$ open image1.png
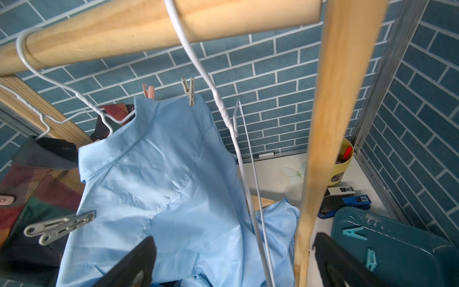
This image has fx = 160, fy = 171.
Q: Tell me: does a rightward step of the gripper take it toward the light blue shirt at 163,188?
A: no
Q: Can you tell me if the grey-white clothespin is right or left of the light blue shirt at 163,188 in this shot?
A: left
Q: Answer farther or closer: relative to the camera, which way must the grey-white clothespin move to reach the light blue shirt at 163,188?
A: farther
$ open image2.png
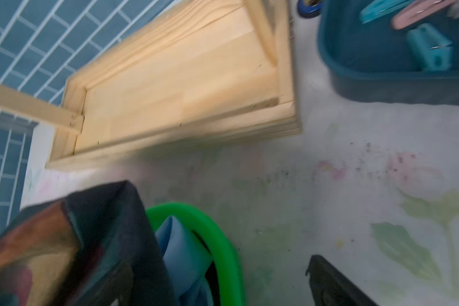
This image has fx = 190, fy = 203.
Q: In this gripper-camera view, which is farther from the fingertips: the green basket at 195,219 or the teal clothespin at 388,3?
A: teal clothespin
